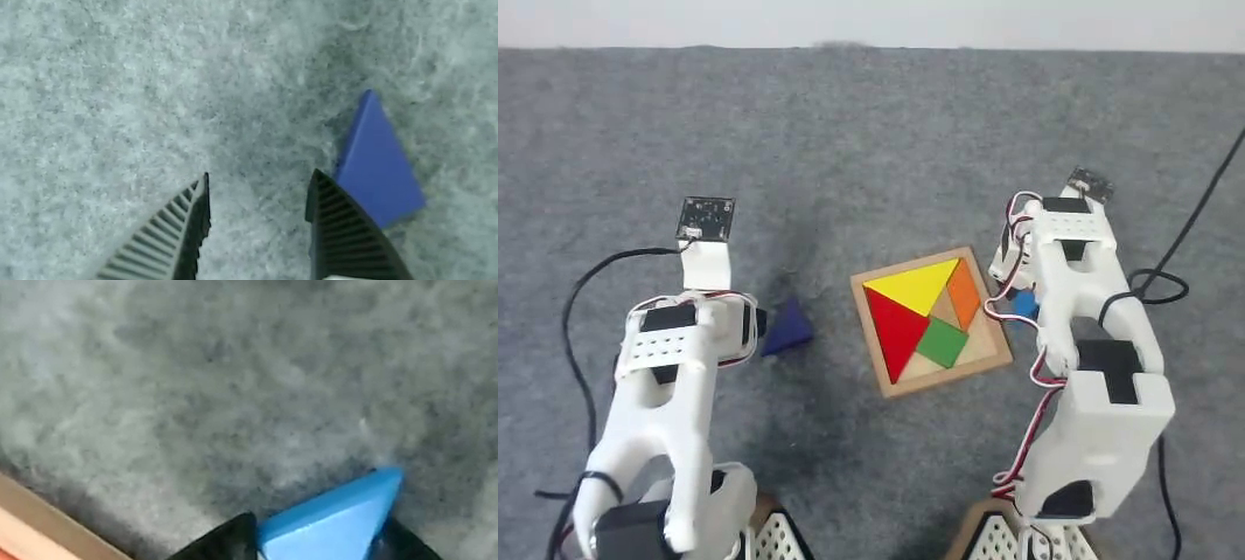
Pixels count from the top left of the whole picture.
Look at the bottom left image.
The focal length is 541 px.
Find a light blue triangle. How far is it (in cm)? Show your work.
Location: (326, 542)
Opposite edges: (272, 517), (366, 558)
Span in pixels = √((366 - 272)² + (558 - 517)²) = 103 px
Actual span ≈ 2.2 cm
Distance from the camera = focal length · actual span / span in pixels = 541 · 2.2 / 103 = 11.6 cm
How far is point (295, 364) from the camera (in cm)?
10.5
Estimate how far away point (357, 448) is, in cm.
11.2
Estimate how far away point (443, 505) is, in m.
0.117
